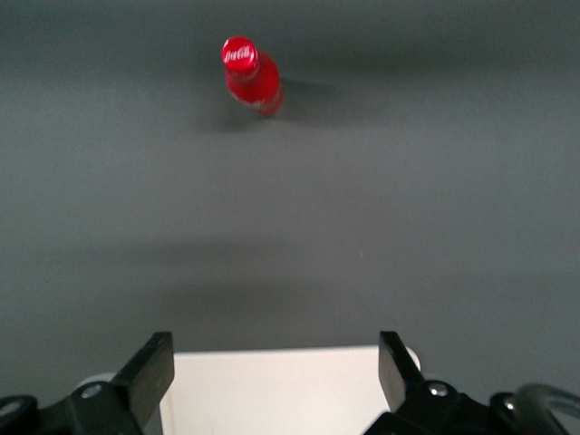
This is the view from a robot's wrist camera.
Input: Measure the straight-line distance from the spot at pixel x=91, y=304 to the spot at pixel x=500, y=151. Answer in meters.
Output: approx. 0.601 meters
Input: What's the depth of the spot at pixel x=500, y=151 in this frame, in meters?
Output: approx. 0.463 meters
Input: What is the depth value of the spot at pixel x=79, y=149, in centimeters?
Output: approx. 45.6 centimeters
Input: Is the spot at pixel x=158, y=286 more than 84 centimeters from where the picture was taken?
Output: no
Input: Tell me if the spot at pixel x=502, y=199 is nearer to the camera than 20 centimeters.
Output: no
